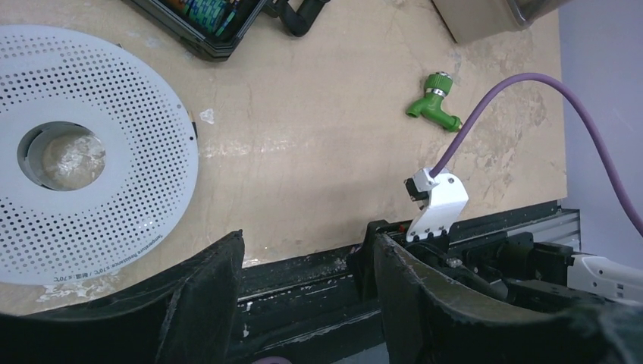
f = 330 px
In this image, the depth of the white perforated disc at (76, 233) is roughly 10.1 in.
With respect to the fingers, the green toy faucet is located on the right.
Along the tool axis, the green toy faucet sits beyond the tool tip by 13.4 in.
